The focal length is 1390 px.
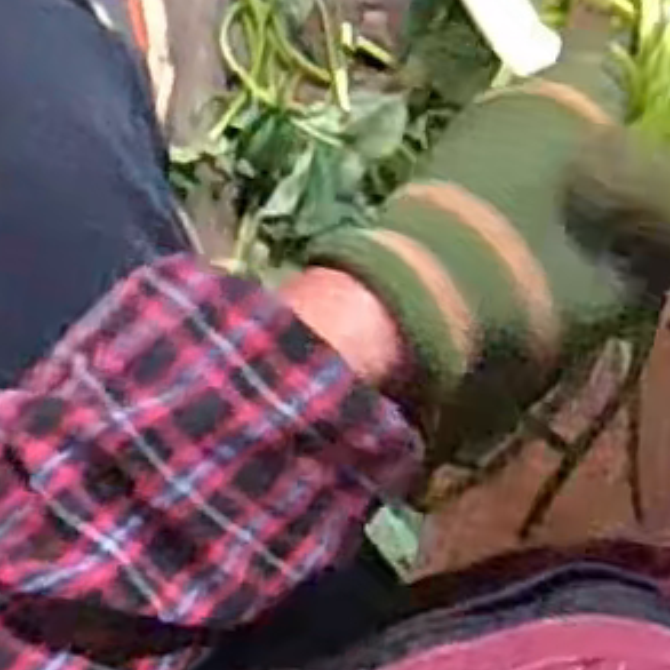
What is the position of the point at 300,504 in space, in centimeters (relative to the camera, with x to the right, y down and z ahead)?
(-0.7, 3.7, 31.3)

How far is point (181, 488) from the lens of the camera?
0.299 m

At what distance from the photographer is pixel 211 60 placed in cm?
80.5

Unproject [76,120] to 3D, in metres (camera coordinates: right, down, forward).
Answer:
(-0.068, -0.058, 0.376)

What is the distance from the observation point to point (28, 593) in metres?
0.295

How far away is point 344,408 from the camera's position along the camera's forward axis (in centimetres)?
30.5

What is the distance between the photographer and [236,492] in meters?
0.304

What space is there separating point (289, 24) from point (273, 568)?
0.546 meters

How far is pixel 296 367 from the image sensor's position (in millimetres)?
299

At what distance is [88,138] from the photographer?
0.379m

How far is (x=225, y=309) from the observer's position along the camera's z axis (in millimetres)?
303

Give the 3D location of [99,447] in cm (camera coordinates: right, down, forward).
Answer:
(-4.9, 2.3, 30.0)

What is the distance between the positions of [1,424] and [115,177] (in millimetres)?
97

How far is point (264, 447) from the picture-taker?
0.301 metres
